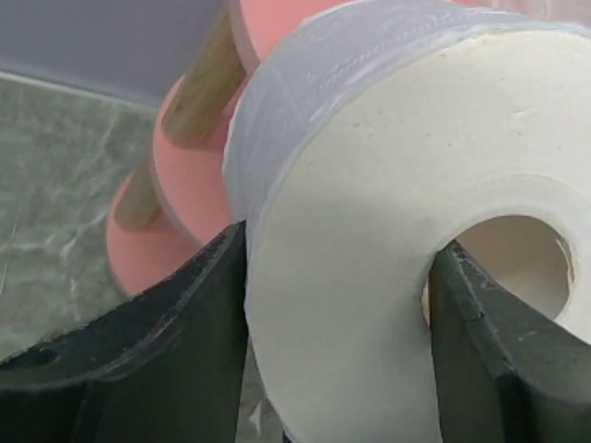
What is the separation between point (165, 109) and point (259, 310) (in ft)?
1.08

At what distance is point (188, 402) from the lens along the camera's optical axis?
0.316 feet

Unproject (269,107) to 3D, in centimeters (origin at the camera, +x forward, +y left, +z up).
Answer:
(15.3, 0.6, 2.7)

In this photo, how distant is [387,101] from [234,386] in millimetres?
61

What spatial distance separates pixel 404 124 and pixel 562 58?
33 mm

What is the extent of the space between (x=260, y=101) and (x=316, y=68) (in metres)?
0.03

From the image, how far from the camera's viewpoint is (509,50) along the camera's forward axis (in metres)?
0.11

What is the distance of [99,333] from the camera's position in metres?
0.09

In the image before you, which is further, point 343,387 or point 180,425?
point 343,387

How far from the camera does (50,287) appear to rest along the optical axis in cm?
56.9

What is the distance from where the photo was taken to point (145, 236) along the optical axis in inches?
23.06

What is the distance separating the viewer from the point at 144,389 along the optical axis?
0.259 feet

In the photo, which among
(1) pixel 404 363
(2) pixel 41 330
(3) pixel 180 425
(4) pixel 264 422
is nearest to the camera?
(3) pixel 180 425

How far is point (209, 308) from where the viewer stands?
107mm

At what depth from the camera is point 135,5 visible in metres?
0.53

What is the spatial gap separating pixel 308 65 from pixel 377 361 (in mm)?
68

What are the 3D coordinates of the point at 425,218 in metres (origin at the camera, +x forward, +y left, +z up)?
(0.126, -0.026, 0.001)

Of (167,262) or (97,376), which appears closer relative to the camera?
(97,376)

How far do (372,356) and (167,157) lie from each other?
0.32m

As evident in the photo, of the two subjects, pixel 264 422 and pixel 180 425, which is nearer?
pixel 180 425

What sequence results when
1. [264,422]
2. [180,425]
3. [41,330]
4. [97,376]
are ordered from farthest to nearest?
1. [264,422]
2. [41,330]
3. [180,425]
4. [97,376]

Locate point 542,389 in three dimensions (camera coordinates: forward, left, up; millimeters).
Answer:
(60, -23, -16)

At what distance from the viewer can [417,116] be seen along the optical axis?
0.12 meters
